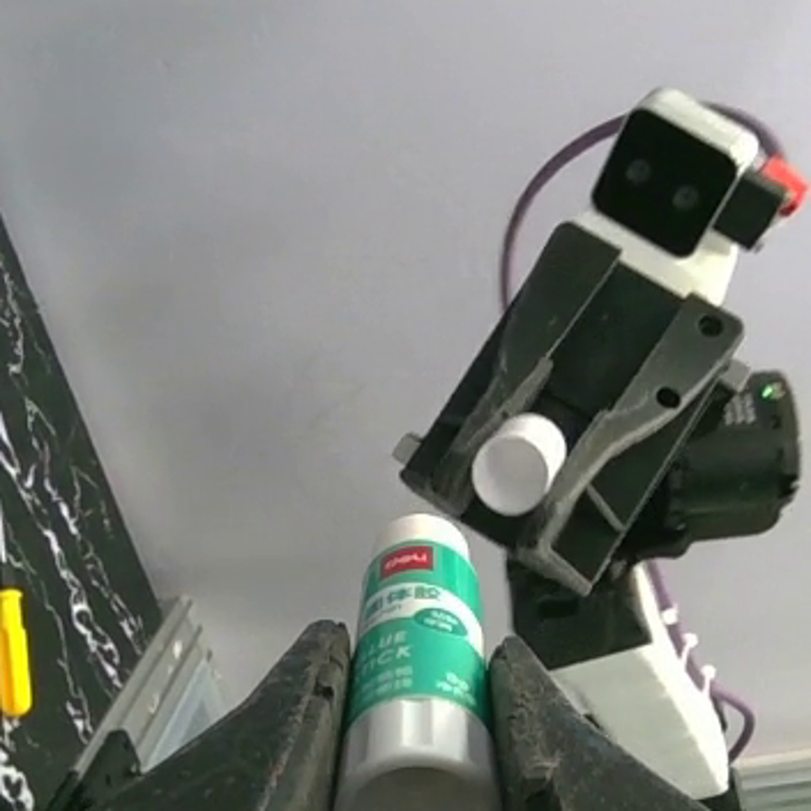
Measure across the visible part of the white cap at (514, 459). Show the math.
True size: about 1.9 cm
Endpoints: (491, 436), (545, 490)
Size in the image = sqrt((545 - 491)^2 + (490 - 436)^2) = 76 px
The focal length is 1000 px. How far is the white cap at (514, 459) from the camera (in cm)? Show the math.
Distance from the camera = focal length * true size / size in the image = 1000 * 1.9 / 76 = 25.0 cm
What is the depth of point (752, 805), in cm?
98.3
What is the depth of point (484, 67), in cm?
73.8
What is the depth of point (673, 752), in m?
0.527
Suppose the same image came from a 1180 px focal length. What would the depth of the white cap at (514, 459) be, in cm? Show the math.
Distance from the camera = focal length * true size / size in the image = 1180 * 1.9 / 76 = 29.5 cm
